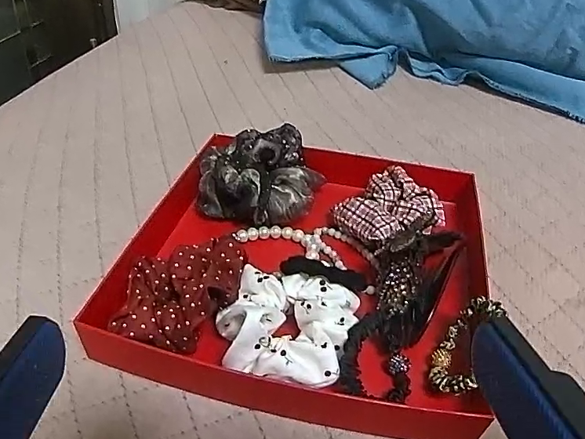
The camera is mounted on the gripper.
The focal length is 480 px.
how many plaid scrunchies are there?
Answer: just one
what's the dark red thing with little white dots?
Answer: a scrunchie
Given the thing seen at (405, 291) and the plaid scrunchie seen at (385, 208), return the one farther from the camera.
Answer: The plaid scrunchie.
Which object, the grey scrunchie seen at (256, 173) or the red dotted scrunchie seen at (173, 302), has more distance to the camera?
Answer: The grey scrunchie.
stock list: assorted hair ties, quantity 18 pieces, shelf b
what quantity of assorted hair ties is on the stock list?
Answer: 18 pieces
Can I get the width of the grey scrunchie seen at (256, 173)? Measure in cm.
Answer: Approx. 10.0 cm.
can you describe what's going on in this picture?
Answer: a shallow red box full of hair accessories sits on a pale quilted cover. inside are scrunchies in different patterns, some pearly beads and a few dark beaded pieces. there's a blue cloth behind it and dark furniture in the top left corner.
